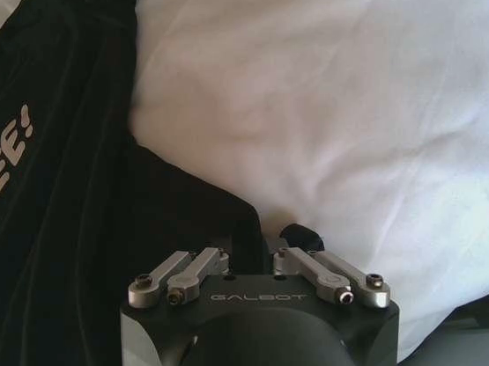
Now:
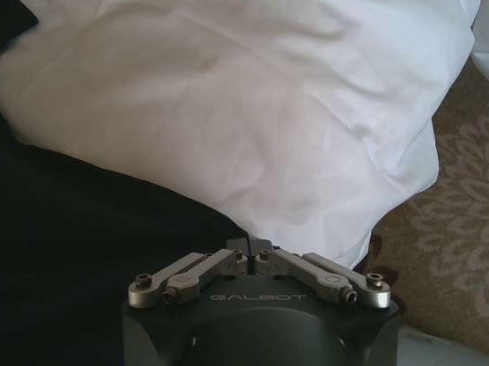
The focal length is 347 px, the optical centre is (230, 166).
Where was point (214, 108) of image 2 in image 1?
[411, 26]
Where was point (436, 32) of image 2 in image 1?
out of view
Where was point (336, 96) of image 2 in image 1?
out of view
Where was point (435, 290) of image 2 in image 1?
out of view
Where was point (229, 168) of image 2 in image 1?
[429, 106]
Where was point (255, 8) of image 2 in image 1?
out of view
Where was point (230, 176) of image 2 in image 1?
[430, 116]
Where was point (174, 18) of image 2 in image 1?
out of view
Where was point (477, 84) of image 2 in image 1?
out of view
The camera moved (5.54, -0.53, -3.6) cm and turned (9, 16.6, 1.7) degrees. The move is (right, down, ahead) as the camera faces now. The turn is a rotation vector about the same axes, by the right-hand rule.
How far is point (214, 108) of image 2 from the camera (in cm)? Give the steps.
Same point in image 1: (411, 26)
Lens distortion: small
With the camera's turn undone = (411, 26) rotated by (-9, -16.6, -1.7) degrees = (289, 93)
Disparity in x = 289 − 214 = 75 px
Pixels from centre = 289 − 230 = 59 px
Depth = (focal length × move right − pixels from centre × move ahead) / disparity = (347 × 5.54 − 59 × (-3.6)) / 75 = (1922.38 − (-212.4)) / 75 = 2134.78 / 75 = 28.5 cm
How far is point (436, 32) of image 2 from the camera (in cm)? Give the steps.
Same point in image 1: out of view, so can't triangulate
Estimated depth ≈ 34.8 cm
